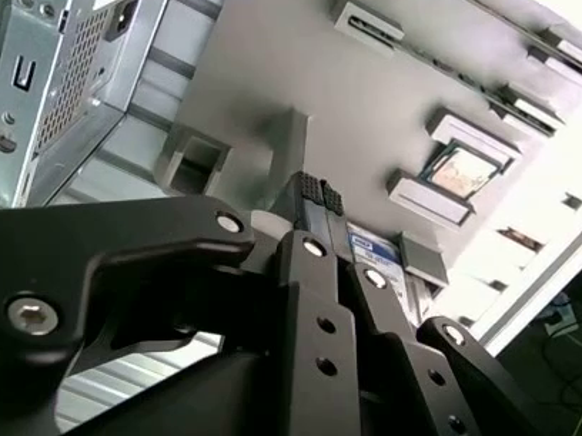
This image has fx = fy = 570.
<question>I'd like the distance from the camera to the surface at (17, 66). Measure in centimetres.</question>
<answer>18.1 cm</answer>
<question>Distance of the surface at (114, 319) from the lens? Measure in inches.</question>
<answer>3.9 in</answer>
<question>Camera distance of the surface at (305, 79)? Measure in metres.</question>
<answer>0.348 m</answer>
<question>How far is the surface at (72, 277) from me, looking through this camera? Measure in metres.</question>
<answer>0.079 m</answer>
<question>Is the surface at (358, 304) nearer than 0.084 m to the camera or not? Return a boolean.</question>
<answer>false</answer>
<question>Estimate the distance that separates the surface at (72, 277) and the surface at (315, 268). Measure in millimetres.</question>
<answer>54 mm</answer>
